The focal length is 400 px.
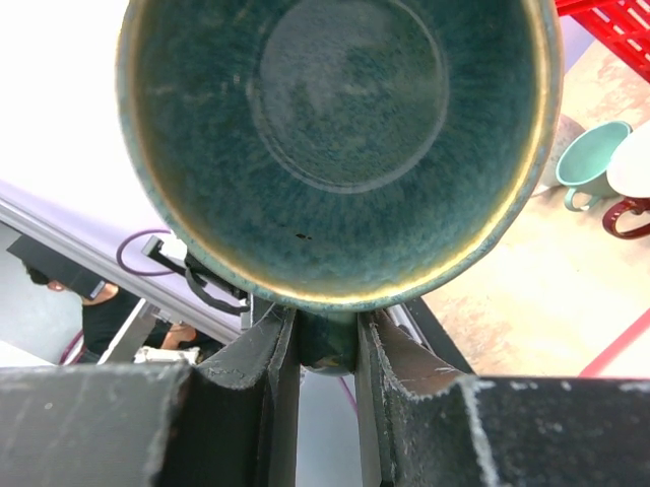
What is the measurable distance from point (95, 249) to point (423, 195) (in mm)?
817

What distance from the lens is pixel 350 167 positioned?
0.137 m

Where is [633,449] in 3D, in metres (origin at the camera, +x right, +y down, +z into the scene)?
(0.023, 0.015, 0.030)

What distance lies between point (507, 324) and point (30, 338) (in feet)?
9.112

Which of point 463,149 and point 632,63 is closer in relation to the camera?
point 463,149

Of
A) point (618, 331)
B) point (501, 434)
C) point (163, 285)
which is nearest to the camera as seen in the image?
point (501, 434)

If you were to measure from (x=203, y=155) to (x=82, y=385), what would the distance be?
0.310ft

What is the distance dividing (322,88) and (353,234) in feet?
0.164

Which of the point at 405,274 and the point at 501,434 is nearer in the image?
the point at 501,434

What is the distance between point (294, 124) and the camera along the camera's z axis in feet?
0.443

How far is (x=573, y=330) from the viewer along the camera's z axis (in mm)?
438

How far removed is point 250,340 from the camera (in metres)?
0.094

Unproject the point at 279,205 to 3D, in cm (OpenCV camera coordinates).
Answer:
(-1.7, -1.5, 13.1)

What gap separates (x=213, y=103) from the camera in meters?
0.120

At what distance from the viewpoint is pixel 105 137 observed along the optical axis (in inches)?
28.65

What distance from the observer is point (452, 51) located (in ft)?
0.386

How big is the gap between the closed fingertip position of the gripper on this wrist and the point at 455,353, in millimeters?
470

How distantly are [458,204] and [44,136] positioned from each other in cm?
85.1

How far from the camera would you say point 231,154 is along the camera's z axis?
0.126 m

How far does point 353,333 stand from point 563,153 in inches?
20.37

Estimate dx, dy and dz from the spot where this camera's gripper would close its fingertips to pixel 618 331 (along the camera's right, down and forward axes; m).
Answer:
(0.289, 0.064, 0.248)

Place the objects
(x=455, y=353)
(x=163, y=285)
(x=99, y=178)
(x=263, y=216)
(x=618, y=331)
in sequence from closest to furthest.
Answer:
(x=263, y=216) < (x=618, y=331) < (x=455, y=353) < (x=99, y=178) < (x=163, y=285)

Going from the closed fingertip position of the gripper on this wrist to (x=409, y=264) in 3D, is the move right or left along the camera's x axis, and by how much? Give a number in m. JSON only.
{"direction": "right", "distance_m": 0.024}

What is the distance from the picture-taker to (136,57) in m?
0.092

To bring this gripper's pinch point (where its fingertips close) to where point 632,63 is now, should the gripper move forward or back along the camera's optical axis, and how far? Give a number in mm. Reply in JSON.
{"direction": "forward", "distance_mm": 263}

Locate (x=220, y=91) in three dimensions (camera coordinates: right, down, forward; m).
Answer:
(-0.034, -0.048, 0.121)

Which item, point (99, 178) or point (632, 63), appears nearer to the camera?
point (632, 63)
